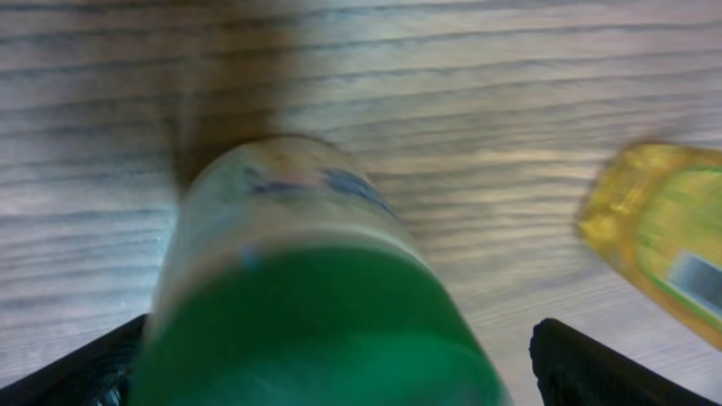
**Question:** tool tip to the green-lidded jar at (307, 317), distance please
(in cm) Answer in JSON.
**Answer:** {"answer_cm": 4.4}

